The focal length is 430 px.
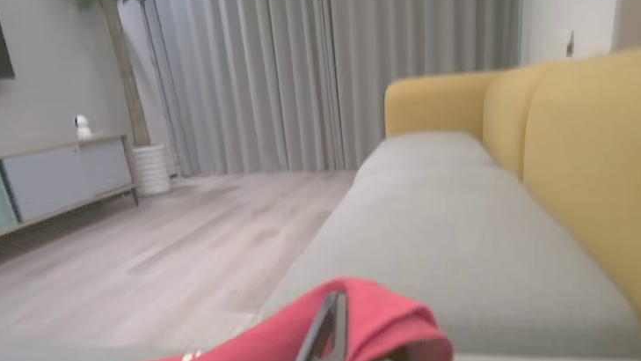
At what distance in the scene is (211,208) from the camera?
9.321ft

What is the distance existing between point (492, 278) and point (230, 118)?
11.830ft

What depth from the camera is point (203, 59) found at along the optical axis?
12.923ft

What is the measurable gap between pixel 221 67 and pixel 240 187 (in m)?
1.133

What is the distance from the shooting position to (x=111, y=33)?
11.218 ft

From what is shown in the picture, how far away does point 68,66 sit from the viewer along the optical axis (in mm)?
3076

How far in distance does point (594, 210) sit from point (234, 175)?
345.5 cm

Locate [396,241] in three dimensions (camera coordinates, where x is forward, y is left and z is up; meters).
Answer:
(0.788, -0.141, -0.111)

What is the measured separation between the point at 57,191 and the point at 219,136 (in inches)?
68.93

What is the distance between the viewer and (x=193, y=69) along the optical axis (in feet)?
13.067

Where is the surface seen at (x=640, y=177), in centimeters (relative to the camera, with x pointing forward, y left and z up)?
(63.6, -48.7, 0.9)

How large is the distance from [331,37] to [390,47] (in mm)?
475

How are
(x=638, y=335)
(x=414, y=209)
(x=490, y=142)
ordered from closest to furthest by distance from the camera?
(x=638, y=335) < (x=414, y=209) < (x=490, y=142)

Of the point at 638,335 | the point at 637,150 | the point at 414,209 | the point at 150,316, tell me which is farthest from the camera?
the point at 150,316

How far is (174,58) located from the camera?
3995 millimetres

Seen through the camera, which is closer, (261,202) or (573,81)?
(573,81)

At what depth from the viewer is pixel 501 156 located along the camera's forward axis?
5.859ft

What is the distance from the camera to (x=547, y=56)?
2.435 metres

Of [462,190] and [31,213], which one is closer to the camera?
[462,190]

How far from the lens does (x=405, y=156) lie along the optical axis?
1813 mm

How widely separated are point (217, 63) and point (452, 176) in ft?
9.979

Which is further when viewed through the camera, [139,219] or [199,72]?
[199,72]

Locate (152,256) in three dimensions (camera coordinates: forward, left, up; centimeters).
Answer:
(201.6, 77.2, -35.1)
